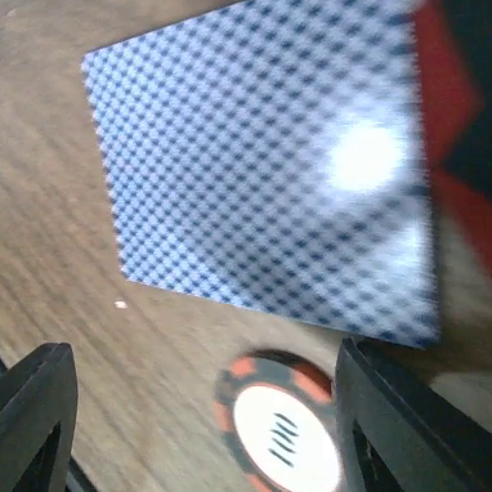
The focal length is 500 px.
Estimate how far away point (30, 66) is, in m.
0.15
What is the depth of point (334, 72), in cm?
8.4
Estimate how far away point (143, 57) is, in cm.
11.5
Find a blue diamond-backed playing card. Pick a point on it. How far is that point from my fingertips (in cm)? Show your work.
Where the fingertips would meet: at (205, 372), depth ≈ 9.5 cm
Blue diamond-backed playing card: at (258, 120), depth ≈ 9.7 cm
Ahead = object depth − fingertip depth = 9.7 − 9.5 = 0.2 cm
Right of the fingertips ≈ 1.0 cm
Down from the fingertips ≈ -4.8 cm
Straight-line distance = √(ahead² + right² + down²) = √(0.2² + 1.0² + (-4.8)²) = 4.9 cm
